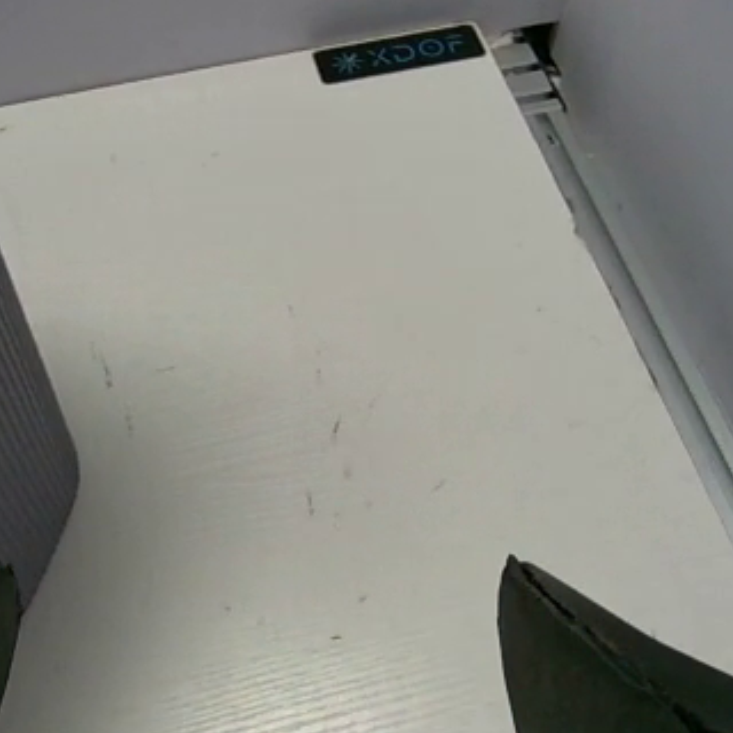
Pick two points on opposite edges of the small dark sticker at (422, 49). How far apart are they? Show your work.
Actual size ≈ 11.0 cm
Opposite edges: (317, 69), (479, 39)
Apparent size = √((479 - 317)² + (69 - 39)²) = 165 px
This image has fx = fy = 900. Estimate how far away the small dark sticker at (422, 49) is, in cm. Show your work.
Depth = focal length · actual size / apparent size = 900 · 11.0 / 165 = 60.0 cm
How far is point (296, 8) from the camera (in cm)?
57.0
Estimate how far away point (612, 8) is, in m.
0.542
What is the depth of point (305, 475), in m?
0.446
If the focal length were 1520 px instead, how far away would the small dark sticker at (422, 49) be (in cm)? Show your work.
Depth = focal length · actual size / apparent size = 1520 · 11.0 / 165 = 101.3 cm
